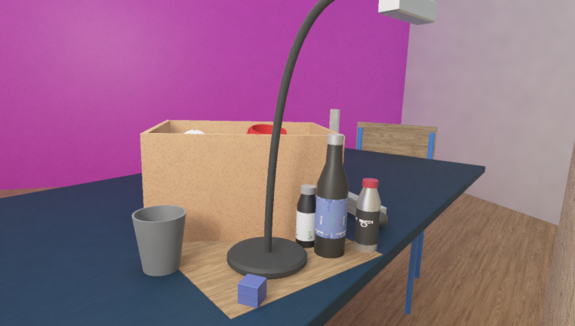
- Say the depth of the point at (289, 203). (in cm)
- The point at (289, 203) appears at a camera distance of 76.2 centimeters.
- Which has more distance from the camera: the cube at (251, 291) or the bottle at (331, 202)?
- Comparing the cube at (251, 291) and the bottle at (331, 202), the more distant object is the bottle.
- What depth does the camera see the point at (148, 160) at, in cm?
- The distance between the lens and the point at (148, 160) is 70.1 centimeters.
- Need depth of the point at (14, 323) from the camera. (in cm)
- Relative to the camera, the point at (14, 323) sits at a depth of 47.9 centimeters.
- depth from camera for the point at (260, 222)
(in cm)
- The depth of the point at (260, 222) is 76.0 centimeters.
